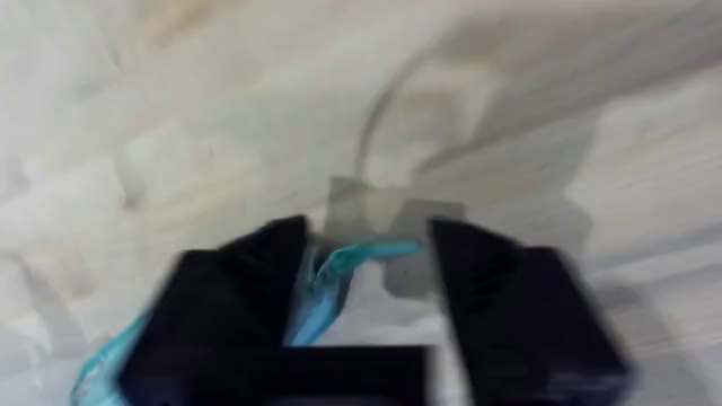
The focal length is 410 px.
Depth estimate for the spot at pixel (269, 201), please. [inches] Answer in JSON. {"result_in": 11}
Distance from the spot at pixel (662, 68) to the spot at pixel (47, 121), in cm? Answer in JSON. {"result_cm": 40}
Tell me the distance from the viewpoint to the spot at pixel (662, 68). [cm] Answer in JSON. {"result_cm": 21}
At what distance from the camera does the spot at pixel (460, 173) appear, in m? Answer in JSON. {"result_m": 0.25}
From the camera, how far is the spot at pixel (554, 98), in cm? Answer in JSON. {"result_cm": 23}
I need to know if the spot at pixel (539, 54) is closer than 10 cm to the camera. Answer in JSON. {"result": false}
